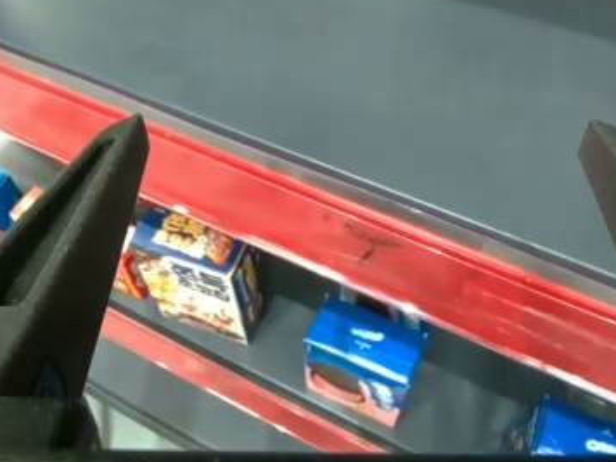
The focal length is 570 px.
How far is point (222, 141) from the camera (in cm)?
28.0
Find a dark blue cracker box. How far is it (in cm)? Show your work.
Position in the image: (362, 346)
Edge pixels: (306, 337), (410, 380)
Size in pixels = √((410 - 306)² + (380 - 337)²) = 113 px
Real size ≈ 8.9 cm
Depth = focal length × real size / size in pixels = 570 × 8.9 / 113 = 44.9 cm
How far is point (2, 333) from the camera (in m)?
0.071
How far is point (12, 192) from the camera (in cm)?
64.5
